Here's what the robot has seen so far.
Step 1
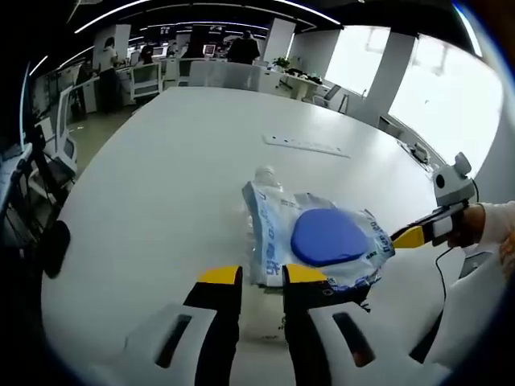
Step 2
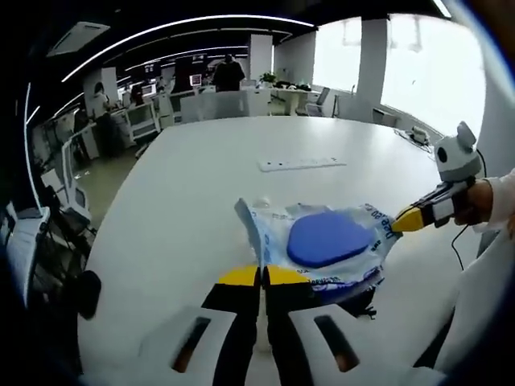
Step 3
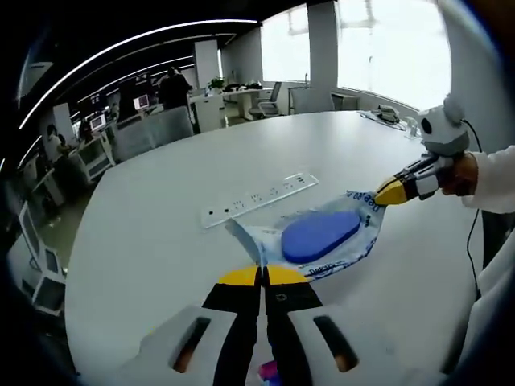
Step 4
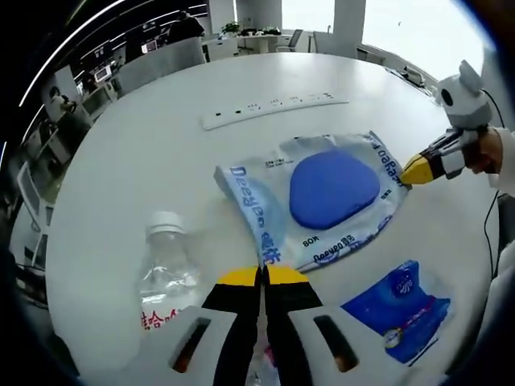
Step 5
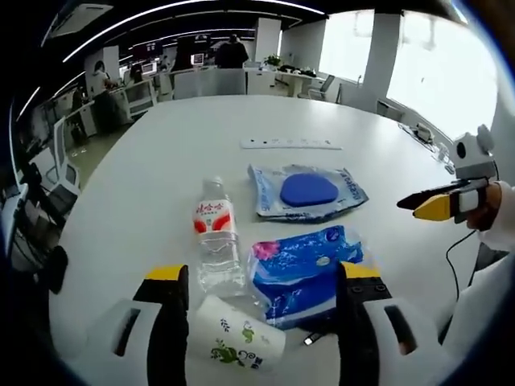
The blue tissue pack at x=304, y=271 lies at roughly 169 mm from the camera.
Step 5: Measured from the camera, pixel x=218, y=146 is 398 mm away.
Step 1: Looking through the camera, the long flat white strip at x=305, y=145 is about 461 mm away.
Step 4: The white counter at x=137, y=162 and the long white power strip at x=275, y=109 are 235 mm apart.
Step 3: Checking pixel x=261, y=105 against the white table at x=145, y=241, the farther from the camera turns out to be pixel x=261, y=105.
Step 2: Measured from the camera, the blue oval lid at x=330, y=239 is 161 mm away.
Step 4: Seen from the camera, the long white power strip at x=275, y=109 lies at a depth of 257 mm.
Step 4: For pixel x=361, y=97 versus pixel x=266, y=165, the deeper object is pixel x=361, y=97.
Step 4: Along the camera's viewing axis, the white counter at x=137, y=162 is 204 mm out.
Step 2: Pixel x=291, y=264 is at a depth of 142 mm.
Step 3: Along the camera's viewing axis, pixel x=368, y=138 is 662 mm out.
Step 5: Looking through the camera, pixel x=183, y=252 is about 203 mm away.
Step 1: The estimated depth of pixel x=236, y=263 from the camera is 197 mm.
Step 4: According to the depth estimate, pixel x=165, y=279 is 78 mm from the camera.
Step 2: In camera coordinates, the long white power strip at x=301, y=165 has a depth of 490 mm.
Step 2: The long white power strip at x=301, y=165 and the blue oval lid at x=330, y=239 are 355 mm apart.
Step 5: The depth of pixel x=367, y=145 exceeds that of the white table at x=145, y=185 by 223 mm.
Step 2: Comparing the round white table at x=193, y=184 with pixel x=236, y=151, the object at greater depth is pixel x=236, y=151.
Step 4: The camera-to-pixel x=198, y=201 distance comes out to 162 mm.
